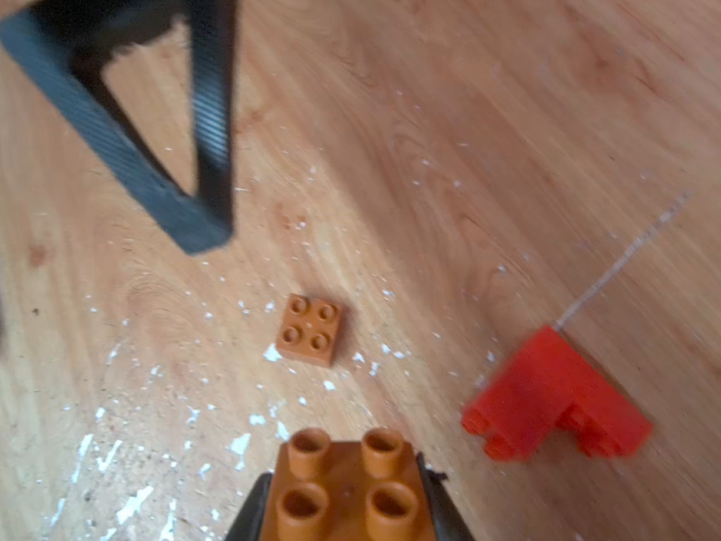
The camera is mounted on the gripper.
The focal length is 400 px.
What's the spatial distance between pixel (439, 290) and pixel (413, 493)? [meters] 0.184 meters
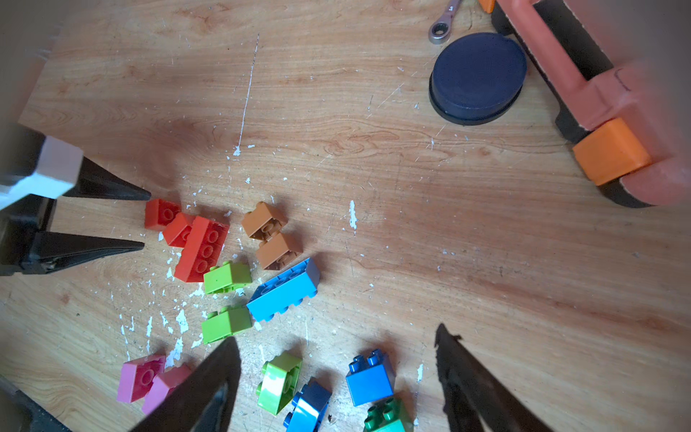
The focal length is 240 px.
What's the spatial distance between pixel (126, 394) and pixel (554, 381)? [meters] 0.376 meters
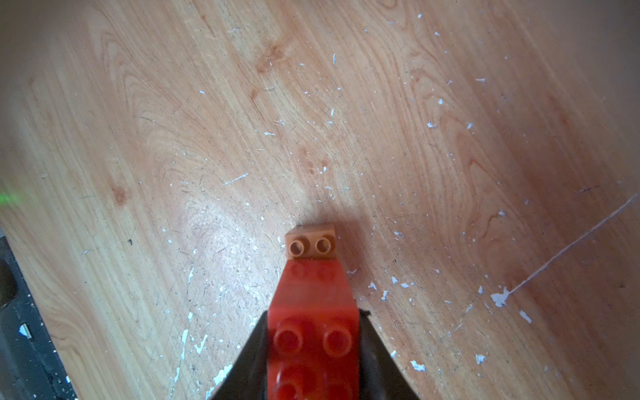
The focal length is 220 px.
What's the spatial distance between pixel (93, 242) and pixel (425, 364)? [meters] 0.297 meters
